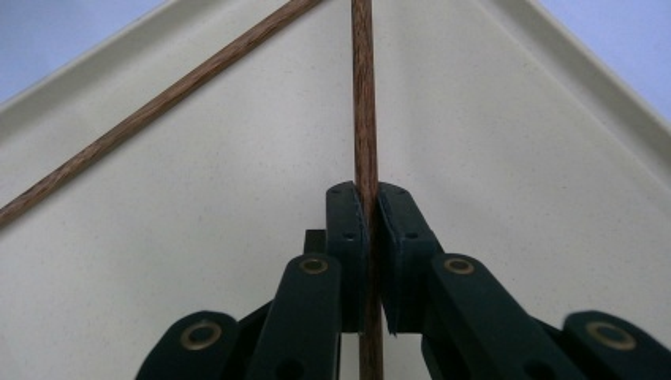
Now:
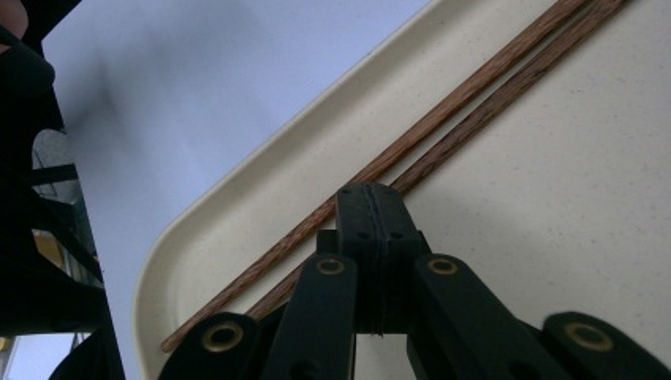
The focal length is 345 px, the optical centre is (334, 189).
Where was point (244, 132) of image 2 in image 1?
[19, 71]
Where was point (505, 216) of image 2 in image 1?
[240, 154]
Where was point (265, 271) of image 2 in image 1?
[39, 200]
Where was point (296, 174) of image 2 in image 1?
[76, 116]
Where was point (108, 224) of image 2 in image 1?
out of view
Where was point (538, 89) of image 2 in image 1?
[272, 66]
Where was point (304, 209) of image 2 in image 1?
[82, 147]
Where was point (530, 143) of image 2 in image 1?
[262, 104]
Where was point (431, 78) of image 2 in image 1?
[199, 47]
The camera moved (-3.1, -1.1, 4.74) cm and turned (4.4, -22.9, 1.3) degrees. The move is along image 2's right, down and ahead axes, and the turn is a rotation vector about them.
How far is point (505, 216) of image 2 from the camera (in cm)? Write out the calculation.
Same point in image 1: (240, 154)
Lens distortion: small
Without the rotation = (240, 154) rotated by (-4.4, 22.9, -1.3) degrees = (380, 182)
Shift in x = 380 - 505 = -125 px
Pixels from centre = 380 - 334 = 46 px
Depth = (focal length * move right - pixels from centre * move ahead) / shift = (345 * (-3.1) - 46 * 4.74) / (-125) = (-1069.5 - 218.04) / (-125) = -1287.54 / (-125) = 10.3 cm
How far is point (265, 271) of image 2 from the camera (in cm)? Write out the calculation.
Same point in image 1: (39, 200)
Lens distortion: small
Without the rotation = (39, 200) rotated by (-4.4, 22.9, -1.3) degrees = (224, 226)
Shift in y = 226 - 271 = -45 px
Pixels from centre = 226 - 189 = 37 px
Depth = (focal length * move down - pixels from centre * move ahead) / shift = (345 * (-1.1) - 37 * 4.74) / (-45) = (-379.5 - 175.38) / (-45) = -554.88 / (-45) = 12.3 cm
